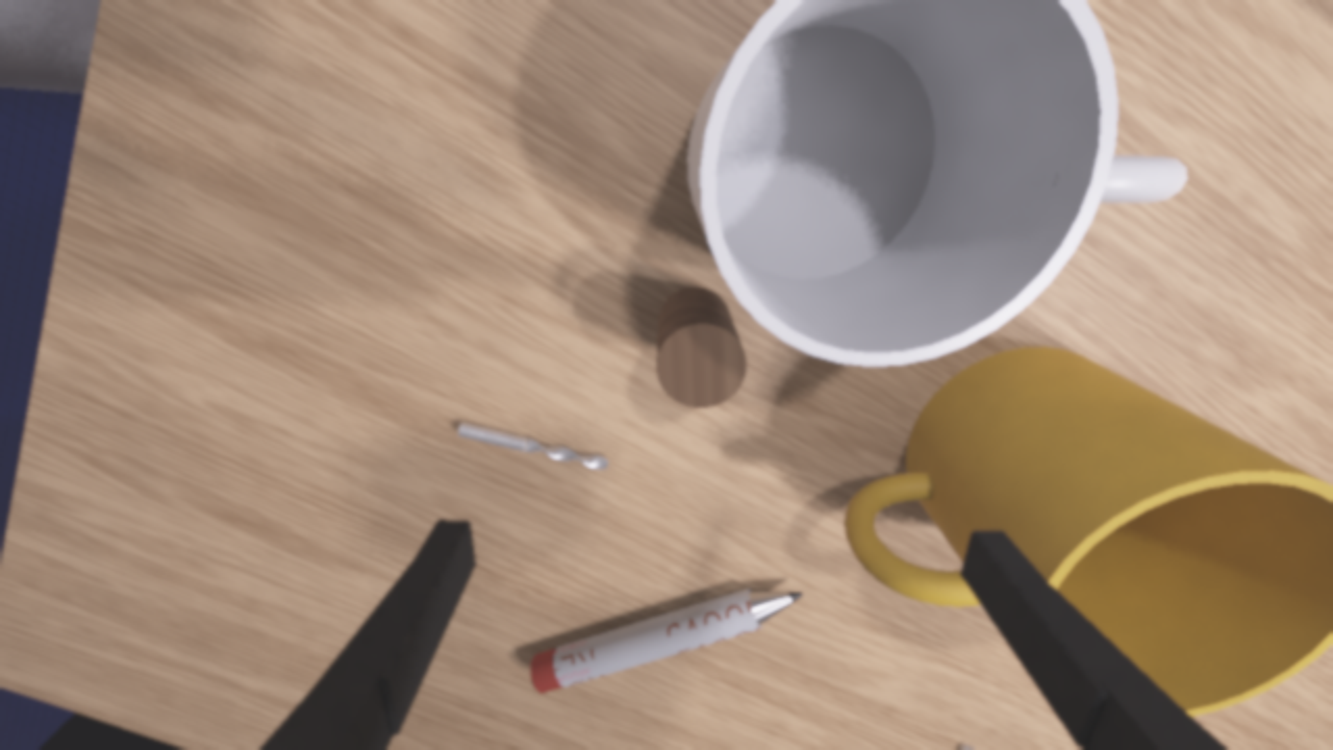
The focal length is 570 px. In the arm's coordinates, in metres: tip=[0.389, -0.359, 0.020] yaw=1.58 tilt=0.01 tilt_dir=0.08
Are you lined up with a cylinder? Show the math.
Cylinder: at (698, 348)
Going straight down, the gripper lands at: (696, 365)
Gap right in the picture: about 0.000 m
Gap up in the picture: about 0.005 m
Picture right, in the arm's axes = (cos(yaw), sin(yaw)) = (cos(1.58), sin(1.58)) = (-0.009, 1.000)
Picture up, in the arm's axes = (-sin(yaw), cos(yaw)) = (-1.000, -0.009)
Move = gap right * picture right + gap up * picture up = 0.000 * (-0.009, 1.000) + 0.005 * (-1.000, -0.009) = (-0.005, 0.000) m
Target = tip + move = (0.389, -0.359) + (-0.005, 0.000) = (0.384, -0.359) m
Length of the move = sqrt((-0.005)^2 + 0.000^2) = 0.005 m
Lined up (within 0.02 m)? 0.005 < 0.02, so yes
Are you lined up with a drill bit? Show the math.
Drill bit: at (527, 444)
Going straight down, the gripper lands at: (696, 365)
Gap right in the picture: about -0.062 m
Gap up in the picture: about -0.050 m
Picture right, in the arm's axes = (cos(yaw), sin(yaw)) = (cos(1.58), sin(1.58)) = (-0.009, 1.000)
Picture up, in the arm's axes = (-sin(yaw), cos(yaw)) = (-1.000, -0.009)
Move = gap right * picture right + gap up * picture up = -0.062 * (-0.009, 1.000) + (-0.050) * (-1.000, -0.009) = (0.051, -0.062) m
Target = tip + move = (0.389, -0.359) + (0.051, -0.062) = (0.440, -0.421) m
Length of the move = sqrt(0.051^2 + (-0.062)^2) = 0.080 m
Lined up (within 0.02 m)? 0.080 >= 0.02, so no
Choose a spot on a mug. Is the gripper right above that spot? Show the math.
Mug: at (909, 167)
Going straight down, the gripper lands at: (696, 365)
Gap right in the picture: about 0.068 m
Gap up in the picture: about 0.054 m
Picture right, in the arm's axes = (cos(yaw), sin(yaw)) = (cos(1.58), sin(1.58)) = (-0.009, 1.000)
Picture up, in the arm's axes = (-sin(yaw), cos(yaw)) = (-1.000, -0.009)
Move = gap right * picture right + gap up * picture up = 0.068 * (-0.009, 1.000) + 0.054 * (-1.000, -0.009) = (-0.055, 0.068) m
Target = tip + move = (0.389, -0.359) + (-0.055, 0.068) = (0.334, -0.291) m
Length of the move = sqrt((-0.055)^2 + 0.068^2) = 0.087 m
Lined up (within 0.02 m)? 0.087 >= 0.02, so no
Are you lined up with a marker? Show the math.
Marker: at (657, 638)
Going straight down, the gripper lands at: (696, 365)
Gap right in the picture: about -0.010 m
Gap up in the picture: about -0.140 m
Picture right, in the arm's axes = (cos(yaw), sin(yaw)) = (cos(1.58), sin(1.58)) = (-0.009, 1.000)
Picture up, in the arm's axes = (-sin(yaw), cos(yaw)) = (-1.000, -0.009)
Move = gap right * picture right + gap up * picture up = -0.010 * (-0.009, 1.000) + (-0.140) * (-1.000, -0.009) = (0.140, -0.009) m
Target = tip + move = (0.389, -0.359) + (0.140, -0.009) = (0.529, -0.368) m
Length of the move = sqrt(0.140^2 + (-0.009)^2) = 0.140 m
Lined up (within 0.02 m)? 0.140 >= 0.02, so no
